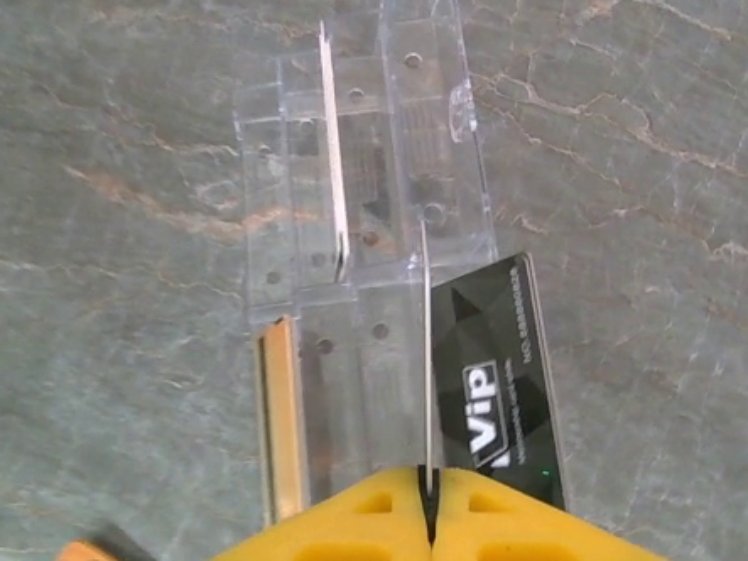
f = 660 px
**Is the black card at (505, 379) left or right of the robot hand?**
right

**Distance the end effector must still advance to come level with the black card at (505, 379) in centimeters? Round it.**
9

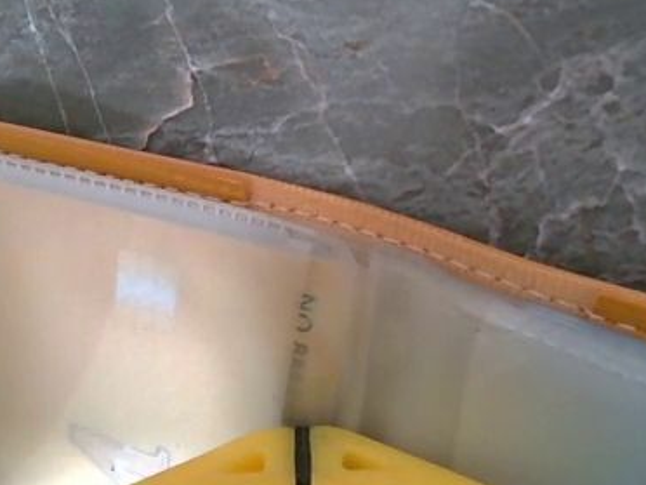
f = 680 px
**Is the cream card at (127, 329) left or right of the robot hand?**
left

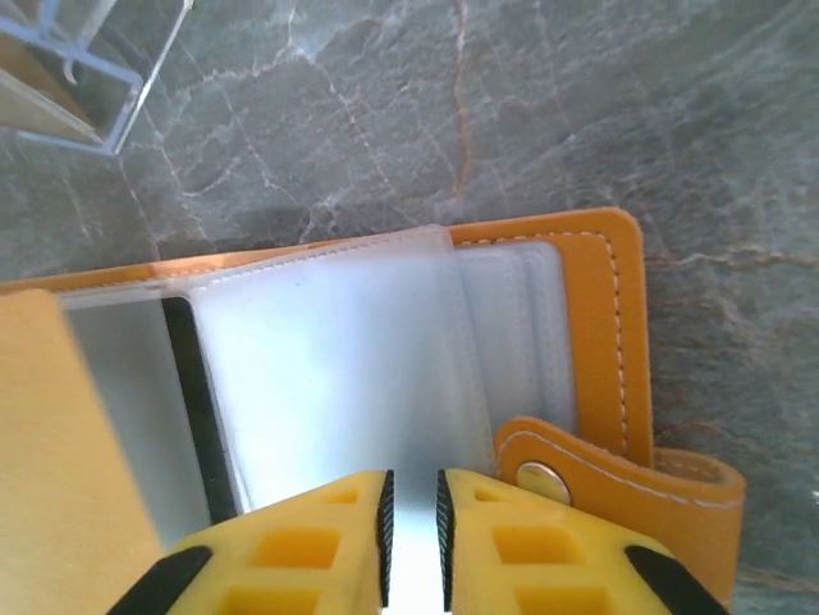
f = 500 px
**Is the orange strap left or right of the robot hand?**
right

